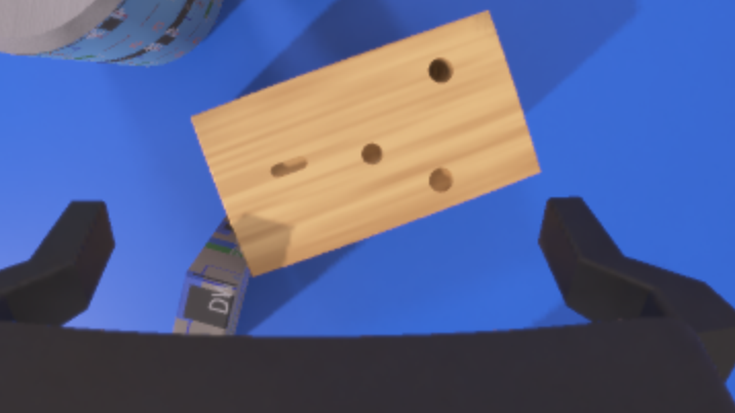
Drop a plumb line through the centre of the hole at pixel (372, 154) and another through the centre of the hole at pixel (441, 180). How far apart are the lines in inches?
1
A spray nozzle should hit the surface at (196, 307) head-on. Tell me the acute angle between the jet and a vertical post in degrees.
0
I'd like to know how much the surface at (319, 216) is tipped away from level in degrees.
0
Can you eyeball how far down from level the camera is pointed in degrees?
78
